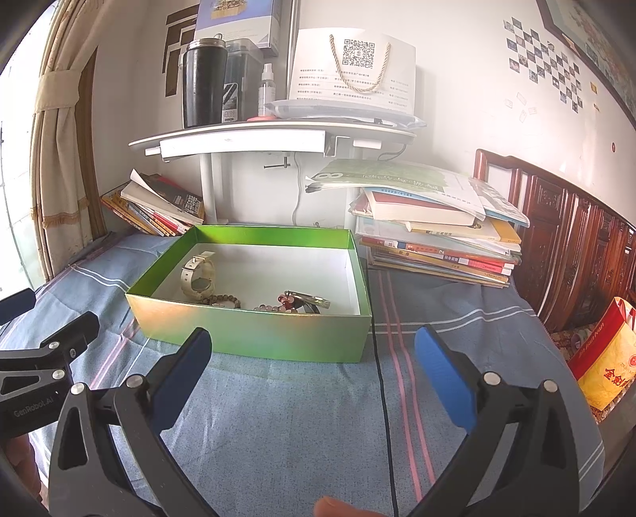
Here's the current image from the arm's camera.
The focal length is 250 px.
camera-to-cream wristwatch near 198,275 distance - 33.8 centimeters.
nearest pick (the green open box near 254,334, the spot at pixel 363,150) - The green open box near 254,334.
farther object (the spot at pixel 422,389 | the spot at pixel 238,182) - The spot at pixel 238,182.
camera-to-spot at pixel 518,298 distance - 34.1 centimeters.
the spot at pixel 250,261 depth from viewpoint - 42.4 centimeters.
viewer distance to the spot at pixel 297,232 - 39.6 centimeters.
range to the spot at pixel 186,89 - 28.1 centimeters.
